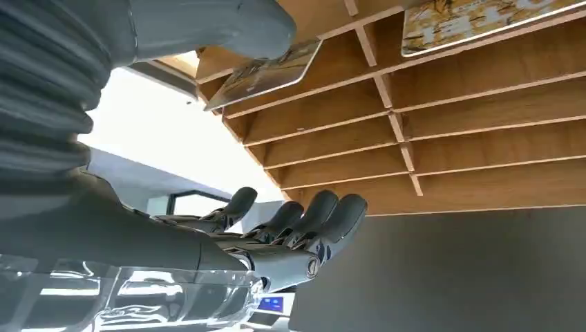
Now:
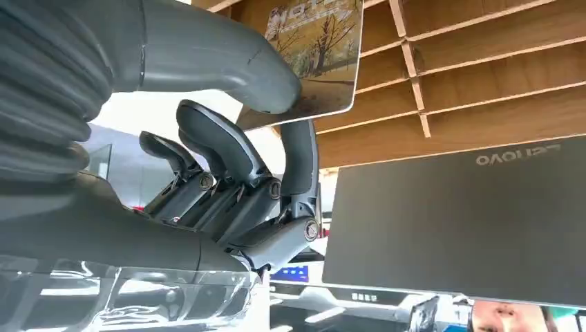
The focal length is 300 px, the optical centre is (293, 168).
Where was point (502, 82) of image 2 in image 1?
[489, 152]
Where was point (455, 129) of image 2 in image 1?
[445, 191]
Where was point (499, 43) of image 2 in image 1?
[486, 118]
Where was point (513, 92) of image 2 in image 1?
[500, 162]
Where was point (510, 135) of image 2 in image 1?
[499, 202]
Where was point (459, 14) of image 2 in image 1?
[447, 90]
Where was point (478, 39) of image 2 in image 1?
[466, 111]
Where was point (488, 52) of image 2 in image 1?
[475, 125]
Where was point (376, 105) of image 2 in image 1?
[368, 163]
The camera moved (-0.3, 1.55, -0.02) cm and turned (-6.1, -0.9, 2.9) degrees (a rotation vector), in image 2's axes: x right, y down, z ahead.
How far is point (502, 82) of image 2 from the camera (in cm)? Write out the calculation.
Match in image 1: (489, 152)
Lens distortion: small
Without the rotation = (489, 152) rotated by (6.1, 0.9, -2.9) degrees = (497, 109)
Disparity in y = 109 - 82 = 27 px
Pixels from centre = 109 - 168 = -59 px
Depth = (focal length * move down - pixels from centre * move ahead) / disparity = (300 * 1.55 - (-59) * (-0.02)) / 27 = (465 - 1.18) / 27 = 463.82 / 27 = 17.2 cm
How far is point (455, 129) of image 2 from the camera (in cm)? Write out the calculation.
Match in image 1: (445, 191)
Lens distortion: small
Without the rotation = (445, 191) rotated by (6.1, 0.9, -2.9) degrees = (451, 151)
Disparity in y = 151 - 129 = 22 px
Pixels from centre = 151 - 168 = -17 px
Depth = (focal length * move down - pixels from centre * move ahead) / disparity = (300 * 1.55 - (-17) * (-0.02)) / 22 = (465 - 0.34) / 22 = 464.66 / 22 = 21.1 cm
